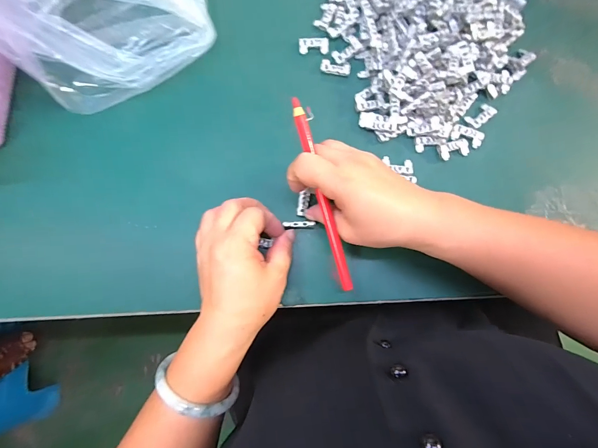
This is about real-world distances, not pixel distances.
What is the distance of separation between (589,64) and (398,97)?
0.22 metres

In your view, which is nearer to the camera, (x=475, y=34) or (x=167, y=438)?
(x=167, y=438)

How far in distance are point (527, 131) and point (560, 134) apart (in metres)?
0.03

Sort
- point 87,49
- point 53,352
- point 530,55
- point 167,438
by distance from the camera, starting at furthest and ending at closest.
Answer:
point 53,352 → point 530,55 → point 87,49 → point 167,438

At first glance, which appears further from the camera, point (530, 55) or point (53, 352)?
point (53, 352)

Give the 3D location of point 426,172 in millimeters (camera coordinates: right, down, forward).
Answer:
(129, -52, 307)

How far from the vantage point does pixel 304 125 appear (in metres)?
0.24

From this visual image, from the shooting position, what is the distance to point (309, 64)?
13.04 inches

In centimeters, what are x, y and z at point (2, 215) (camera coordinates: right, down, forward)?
(-31.0, -0.9, 31.9)

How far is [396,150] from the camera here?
1.024ft

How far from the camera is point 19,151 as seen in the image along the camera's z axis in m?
0.33

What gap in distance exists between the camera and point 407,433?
0.15m

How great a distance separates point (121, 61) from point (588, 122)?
470 mm

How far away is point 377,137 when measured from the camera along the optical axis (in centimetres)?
31.3

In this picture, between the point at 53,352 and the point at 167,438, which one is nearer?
the point at 167,438

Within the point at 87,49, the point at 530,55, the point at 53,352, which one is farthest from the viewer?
the point at 53,352

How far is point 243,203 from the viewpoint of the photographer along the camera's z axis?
10.60 inches

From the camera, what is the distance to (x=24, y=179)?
33.0 centimetres

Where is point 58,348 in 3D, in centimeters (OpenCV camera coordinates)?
(-72.1, 37.3, 91.6)

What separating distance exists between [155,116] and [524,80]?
1.356ft

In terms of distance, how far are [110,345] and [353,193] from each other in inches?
46.19

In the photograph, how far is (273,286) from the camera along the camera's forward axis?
246mm

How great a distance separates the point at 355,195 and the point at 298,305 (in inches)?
4.96
